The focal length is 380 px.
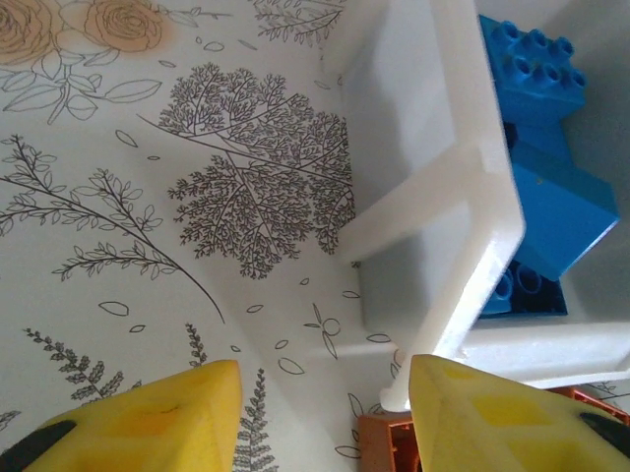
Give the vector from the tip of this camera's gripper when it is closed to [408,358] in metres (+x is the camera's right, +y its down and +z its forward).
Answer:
(0.023, -0.001, 0.010)

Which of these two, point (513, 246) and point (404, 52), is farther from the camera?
point (404, 52)

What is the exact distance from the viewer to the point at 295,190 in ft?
0.508

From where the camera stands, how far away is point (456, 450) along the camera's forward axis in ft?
0.209

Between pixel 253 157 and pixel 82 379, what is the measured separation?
94 mm

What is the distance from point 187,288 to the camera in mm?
128

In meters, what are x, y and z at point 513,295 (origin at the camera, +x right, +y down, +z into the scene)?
(0.067, 0.020, 0.132)

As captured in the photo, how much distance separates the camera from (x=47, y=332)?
109 millimetres

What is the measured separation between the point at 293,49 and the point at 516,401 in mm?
166

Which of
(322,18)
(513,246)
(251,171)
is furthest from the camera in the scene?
(322,18)

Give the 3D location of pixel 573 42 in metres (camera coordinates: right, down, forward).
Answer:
(0.121, -0.092, 0.180)

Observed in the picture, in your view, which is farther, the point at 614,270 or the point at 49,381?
the point at 614,270

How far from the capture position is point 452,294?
0.090 metres

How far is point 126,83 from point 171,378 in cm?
11.4

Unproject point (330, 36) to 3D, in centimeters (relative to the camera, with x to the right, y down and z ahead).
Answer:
(0.6, -9.6, 18.2)

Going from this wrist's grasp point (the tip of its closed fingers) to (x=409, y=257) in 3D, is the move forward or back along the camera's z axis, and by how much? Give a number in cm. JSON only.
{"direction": "forward", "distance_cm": 2.3}

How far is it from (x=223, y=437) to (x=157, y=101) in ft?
0.393

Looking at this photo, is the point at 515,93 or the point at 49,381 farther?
the point at 515,93

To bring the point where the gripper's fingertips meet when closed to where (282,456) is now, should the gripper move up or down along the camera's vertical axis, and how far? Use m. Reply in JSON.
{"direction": "down", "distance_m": 0.037}

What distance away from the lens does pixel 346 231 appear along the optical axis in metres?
0.151

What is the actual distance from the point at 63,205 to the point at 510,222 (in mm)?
129

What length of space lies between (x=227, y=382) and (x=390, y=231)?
0.063 meters

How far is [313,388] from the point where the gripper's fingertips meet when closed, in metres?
0.044

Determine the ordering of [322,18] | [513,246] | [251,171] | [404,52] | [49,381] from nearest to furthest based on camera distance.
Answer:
1. [513,246]
2. [49,381]
3. [404,52]
4. [251,171]
5. [322,18]

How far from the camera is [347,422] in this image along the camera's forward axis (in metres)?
0.134

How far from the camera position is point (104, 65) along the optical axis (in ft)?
0.460

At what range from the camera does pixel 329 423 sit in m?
0.132
